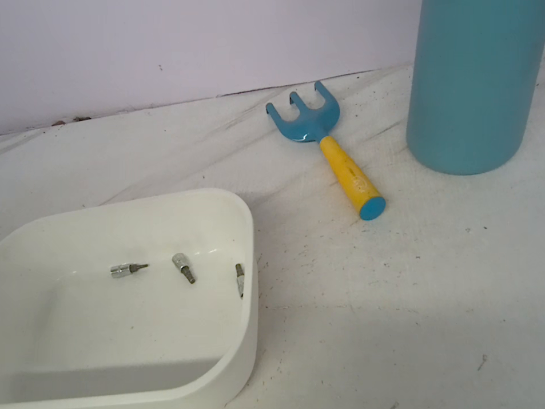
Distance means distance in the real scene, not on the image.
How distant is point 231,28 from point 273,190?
0.674 ft

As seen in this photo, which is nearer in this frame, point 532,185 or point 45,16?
point 532,185

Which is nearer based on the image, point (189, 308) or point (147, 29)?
point (189, 308)

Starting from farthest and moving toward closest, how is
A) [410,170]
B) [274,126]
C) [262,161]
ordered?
[274,126] > [262,161] > [410,170]

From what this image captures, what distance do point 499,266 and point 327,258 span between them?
0.13 metres

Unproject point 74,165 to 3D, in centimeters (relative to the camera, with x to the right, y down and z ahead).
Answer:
(-26.8, -4.7, 52.0)

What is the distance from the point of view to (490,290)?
0.28 m

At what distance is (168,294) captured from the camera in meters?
0.34

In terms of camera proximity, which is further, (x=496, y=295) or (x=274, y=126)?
(x=274, y=126)

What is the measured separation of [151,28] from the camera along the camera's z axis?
1.621ft

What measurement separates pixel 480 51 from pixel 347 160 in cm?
13.2

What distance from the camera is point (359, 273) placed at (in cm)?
31.6

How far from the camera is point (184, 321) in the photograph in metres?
0.32

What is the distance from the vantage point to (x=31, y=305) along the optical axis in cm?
35.5

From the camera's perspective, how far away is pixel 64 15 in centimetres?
49.5

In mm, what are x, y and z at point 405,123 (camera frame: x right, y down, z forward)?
(142, -79, 426)

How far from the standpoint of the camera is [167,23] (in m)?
0.49

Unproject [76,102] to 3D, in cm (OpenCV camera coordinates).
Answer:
(-29.3, -13.9, 58.2)

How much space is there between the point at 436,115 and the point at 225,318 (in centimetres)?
23.7

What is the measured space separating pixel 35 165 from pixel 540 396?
0.61 metres

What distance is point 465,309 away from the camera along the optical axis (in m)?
0.28

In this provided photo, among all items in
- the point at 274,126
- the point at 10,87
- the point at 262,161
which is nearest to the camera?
the point at 262,161

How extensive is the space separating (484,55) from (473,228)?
0.12 meters
